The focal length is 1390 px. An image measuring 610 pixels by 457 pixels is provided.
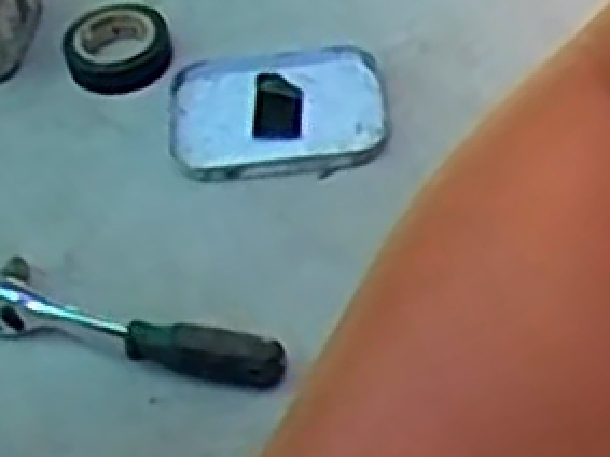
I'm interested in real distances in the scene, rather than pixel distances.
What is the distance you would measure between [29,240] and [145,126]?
0.298 ft

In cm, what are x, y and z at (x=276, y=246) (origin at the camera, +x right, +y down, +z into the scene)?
(-1.3, 0.9, 66.2)

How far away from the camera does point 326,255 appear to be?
0.657 m

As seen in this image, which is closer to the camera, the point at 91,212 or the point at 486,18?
the point at 91,212

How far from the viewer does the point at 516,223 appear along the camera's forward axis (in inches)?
12.56

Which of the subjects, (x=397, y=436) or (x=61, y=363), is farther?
(x=61, y=363)

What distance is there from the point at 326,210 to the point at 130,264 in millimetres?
98

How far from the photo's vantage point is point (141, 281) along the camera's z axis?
0.647 meters

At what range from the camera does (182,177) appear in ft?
2.227

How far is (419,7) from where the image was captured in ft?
2.505

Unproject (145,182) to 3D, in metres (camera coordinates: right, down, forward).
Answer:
(-0.078, -0.022, 0.684)

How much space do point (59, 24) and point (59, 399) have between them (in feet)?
0.745

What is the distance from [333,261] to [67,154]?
148 mm

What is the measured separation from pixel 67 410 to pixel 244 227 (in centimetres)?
12.7

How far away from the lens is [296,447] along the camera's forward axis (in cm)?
32.2

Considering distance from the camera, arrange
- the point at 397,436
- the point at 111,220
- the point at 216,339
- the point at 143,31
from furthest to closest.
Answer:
the point at 143,31 > the point at 111,220 > the point at 216,339 > the point at 397,436

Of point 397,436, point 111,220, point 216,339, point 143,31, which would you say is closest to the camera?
point 397,436

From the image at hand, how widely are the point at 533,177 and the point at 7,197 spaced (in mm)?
411

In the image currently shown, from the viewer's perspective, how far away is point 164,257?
2.162 ft

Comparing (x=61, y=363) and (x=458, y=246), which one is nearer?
(x=458, y=246)

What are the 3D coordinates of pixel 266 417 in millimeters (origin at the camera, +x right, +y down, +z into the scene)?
(-17, 82, 600)

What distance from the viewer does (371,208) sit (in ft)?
2.216

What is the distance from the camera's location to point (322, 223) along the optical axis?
2.202 feet
